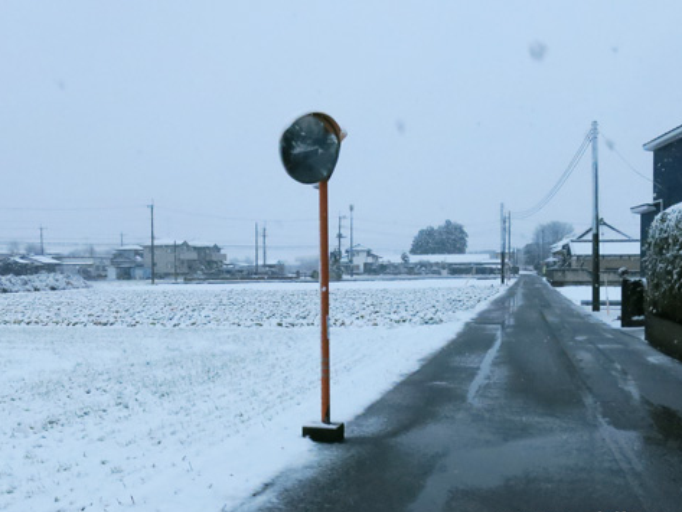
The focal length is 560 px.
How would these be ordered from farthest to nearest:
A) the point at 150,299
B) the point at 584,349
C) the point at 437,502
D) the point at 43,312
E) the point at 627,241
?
the point at 627,241 > the point at 150,299 > the point at 43,312 > the point at 584,349 > the point at 437,502

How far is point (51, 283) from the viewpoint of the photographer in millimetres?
46651

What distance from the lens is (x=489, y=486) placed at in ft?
14.2

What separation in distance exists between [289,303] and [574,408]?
19.7 metres

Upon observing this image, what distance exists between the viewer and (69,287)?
157 feet

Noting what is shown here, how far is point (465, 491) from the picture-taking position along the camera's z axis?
4.26m

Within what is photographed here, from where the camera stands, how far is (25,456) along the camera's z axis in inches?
222

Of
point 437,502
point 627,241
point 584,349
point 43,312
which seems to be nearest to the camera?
point 437,502

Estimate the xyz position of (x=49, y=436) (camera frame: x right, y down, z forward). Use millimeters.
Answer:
(-3247, 2015, 6291)

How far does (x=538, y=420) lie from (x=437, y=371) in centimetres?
323

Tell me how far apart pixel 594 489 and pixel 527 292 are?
1332 inches

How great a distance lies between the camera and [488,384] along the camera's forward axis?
827 centimetres

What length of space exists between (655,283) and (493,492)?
33.5 ft

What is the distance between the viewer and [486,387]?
318 inches

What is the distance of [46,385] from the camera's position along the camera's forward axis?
8881 millimetres

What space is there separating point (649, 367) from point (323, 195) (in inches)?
287

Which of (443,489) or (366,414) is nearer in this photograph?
(443,489)

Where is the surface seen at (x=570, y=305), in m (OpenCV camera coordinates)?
(10.46, 2.24, 25.01)

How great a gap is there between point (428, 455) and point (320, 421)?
3.97ft

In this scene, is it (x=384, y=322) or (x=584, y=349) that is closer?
(x=584, y=349)

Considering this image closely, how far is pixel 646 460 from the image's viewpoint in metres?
4.84

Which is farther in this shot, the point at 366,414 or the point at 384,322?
the point at 384,322

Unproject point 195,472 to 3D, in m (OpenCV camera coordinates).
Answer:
(-1.24, 1.84, 4.75)
